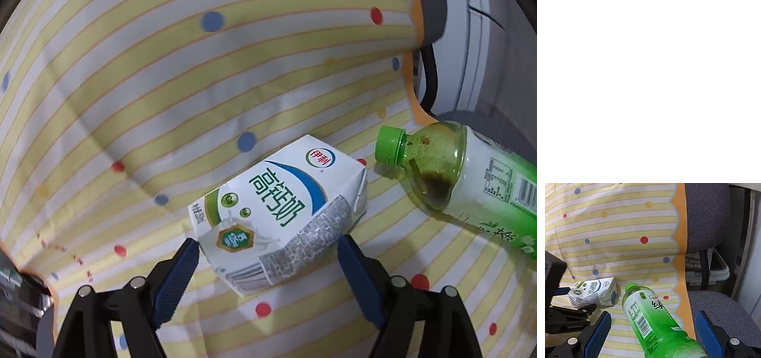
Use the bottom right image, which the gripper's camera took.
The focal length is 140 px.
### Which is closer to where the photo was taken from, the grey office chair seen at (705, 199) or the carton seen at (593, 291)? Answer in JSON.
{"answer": "grey office chair"}

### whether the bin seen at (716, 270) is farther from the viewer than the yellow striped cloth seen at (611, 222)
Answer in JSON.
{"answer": true}

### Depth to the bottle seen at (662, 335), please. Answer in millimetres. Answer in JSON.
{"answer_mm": 143}

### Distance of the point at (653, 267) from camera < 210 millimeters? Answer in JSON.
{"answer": false}

